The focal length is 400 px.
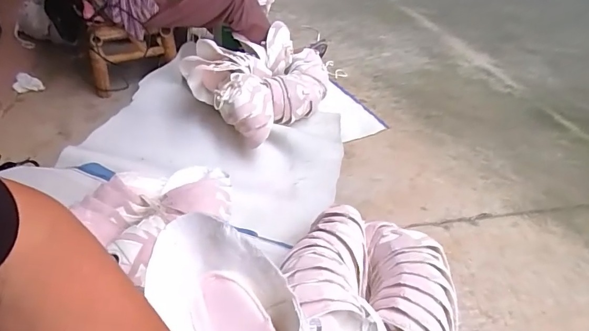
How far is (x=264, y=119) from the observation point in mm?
1147

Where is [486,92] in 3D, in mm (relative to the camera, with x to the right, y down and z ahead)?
(838, -321, 1750)

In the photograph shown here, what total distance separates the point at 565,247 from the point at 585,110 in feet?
2.899

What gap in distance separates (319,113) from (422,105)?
469 millimetres

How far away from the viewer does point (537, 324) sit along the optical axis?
860mm

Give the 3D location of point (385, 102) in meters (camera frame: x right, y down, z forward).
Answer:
(0.356, -0.248, 1.569)

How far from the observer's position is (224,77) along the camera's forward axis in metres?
1.255

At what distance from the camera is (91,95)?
55.68 inches

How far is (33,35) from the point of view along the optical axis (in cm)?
164.6

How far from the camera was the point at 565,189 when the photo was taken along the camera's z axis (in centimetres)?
123.4

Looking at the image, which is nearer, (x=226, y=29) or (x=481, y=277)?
(x=481, y=277)

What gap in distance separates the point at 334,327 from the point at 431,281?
0.198 m

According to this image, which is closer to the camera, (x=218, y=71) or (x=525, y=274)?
(x=525, y=274)

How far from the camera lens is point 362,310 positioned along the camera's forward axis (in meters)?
0.698

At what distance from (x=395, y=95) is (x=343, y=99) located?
0.247m

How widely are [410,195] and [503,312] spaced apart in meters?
0.379

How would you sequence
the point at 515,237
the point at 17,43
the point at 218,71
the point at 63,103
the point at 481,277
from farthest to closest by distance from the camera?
1. the point at 17,43
2. the point at 63,103
3. the point at 218,71
4. the point at 515,237
5. the point at 481,277

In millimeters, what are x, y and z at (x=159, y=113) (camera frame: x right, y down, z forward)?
(-469, -181, 1388)

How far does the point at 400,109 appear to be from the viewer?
60.18 inches

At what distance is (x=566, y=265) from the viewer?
1001mm

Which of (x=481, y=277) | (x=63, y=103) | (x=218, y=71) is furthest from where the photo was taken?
(x=63, y=103)

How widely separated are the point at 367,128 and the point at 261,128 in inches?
16.75

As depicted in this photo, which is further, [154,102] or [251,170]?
[154,102]
